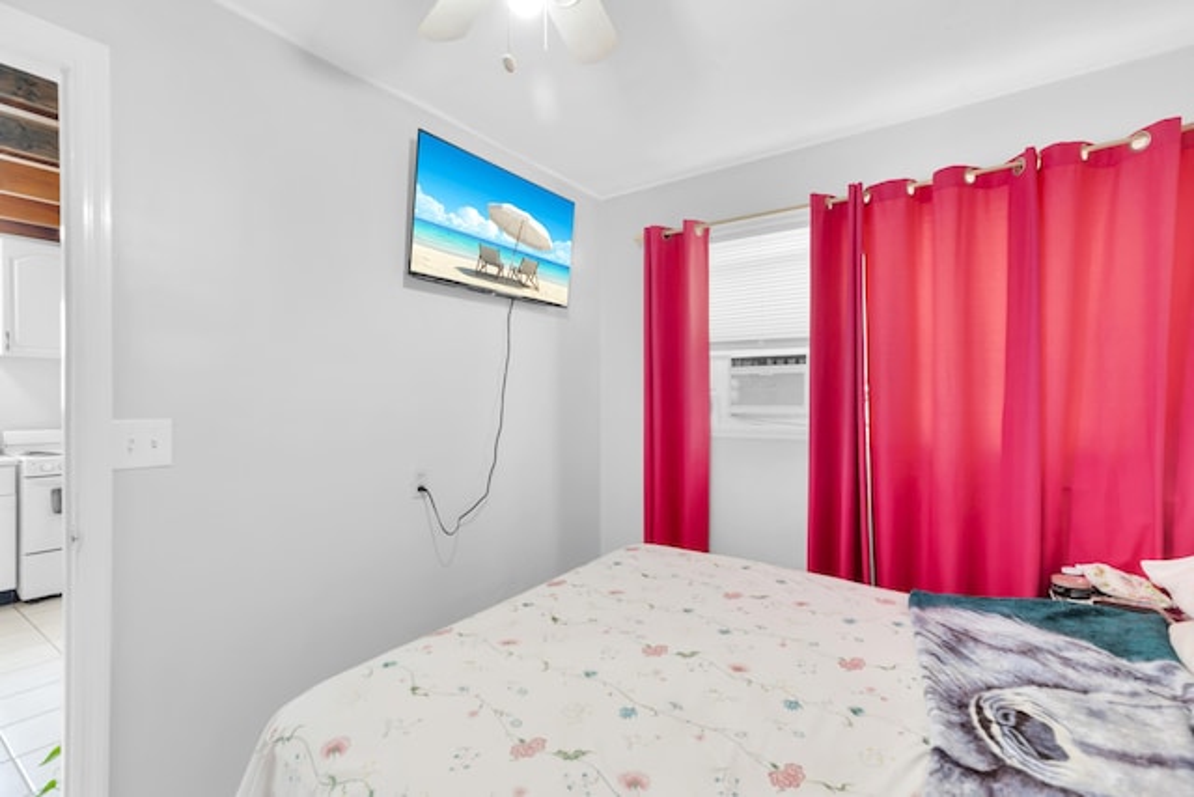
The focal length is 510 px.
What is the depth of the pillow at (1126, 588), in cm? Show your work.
Opposite edges: (1077, 569), (1172, 601)
Real size ≈ 30.5 cm
Apparent size = sqrt((1172 - 1077)^2 + (601 - 569)^2) = 100 px
Depth = focal length * real size / apparent size = 510 * 30.5 / 100 = 155.6 cm
